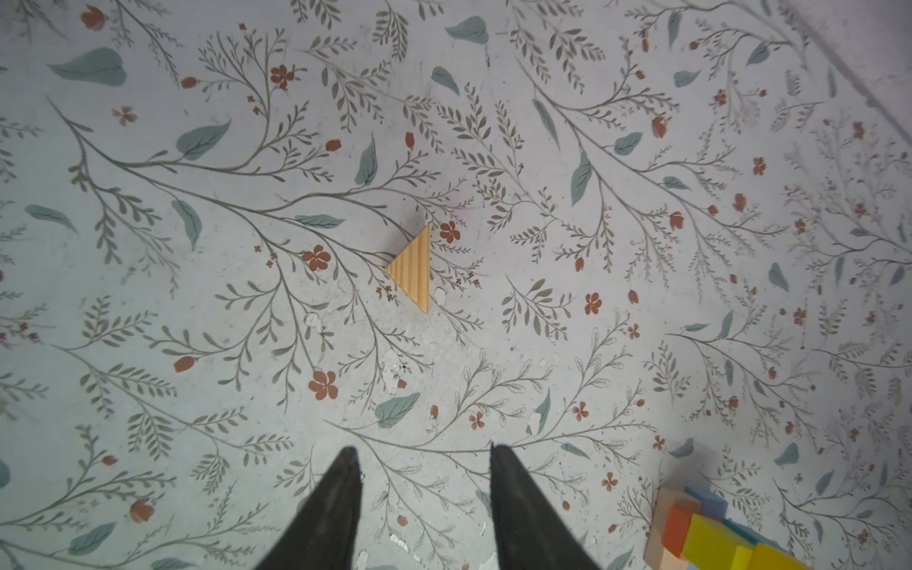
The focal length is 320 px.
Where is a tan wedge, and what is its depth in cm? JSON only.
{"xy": [412, 267], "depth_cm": 20.4}
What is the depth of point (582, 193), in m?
0.250
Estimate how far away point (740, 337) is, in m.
0.291
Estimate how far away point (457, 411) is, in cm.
22.8
